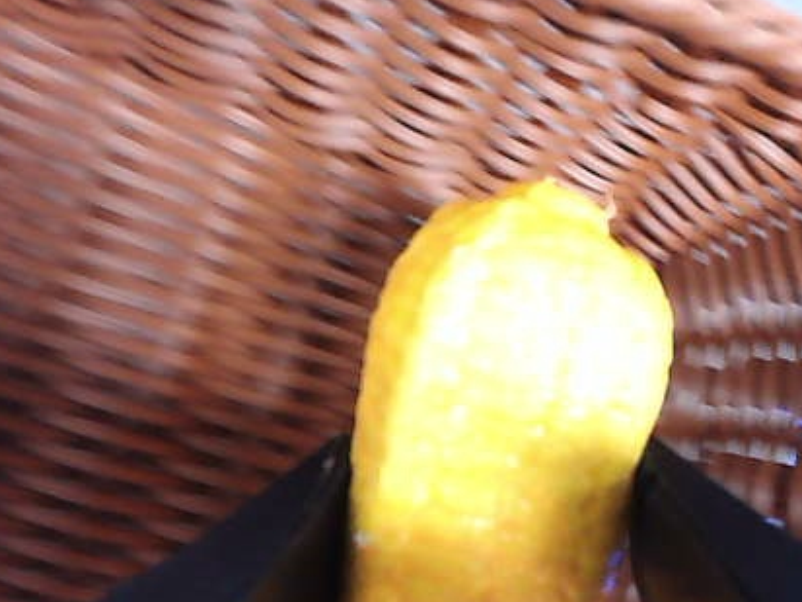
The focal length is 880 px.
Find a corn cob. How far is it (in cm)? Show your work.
Location: (505, 458)
Endpoints: (350, 450), (627, 495)
Span in the image = sqrt((627 - 350)**2 + (495 - 450)**2) = 281 px
Physical span ~ 3.9 cm
Distance = focal length * physical span / span in the image = 880 * 3.9 / 281 = 12.2 cm
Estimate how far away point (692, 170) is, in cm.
21.5
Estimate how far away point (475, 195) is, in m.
0.228
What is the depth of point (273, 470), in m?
0.115
